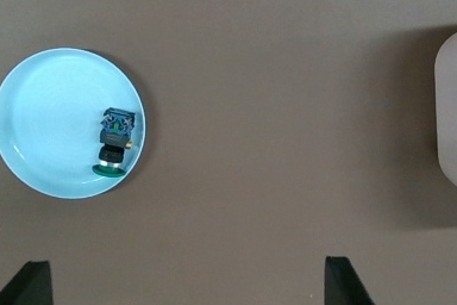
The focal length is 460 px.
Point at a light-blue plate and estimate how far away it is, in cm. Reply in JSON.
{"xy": [54, 99], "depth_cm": 56.5}
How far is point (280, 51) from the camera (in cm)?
55.8
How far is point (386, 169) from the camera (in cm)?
57.9
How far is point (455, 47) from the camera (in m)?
0.491
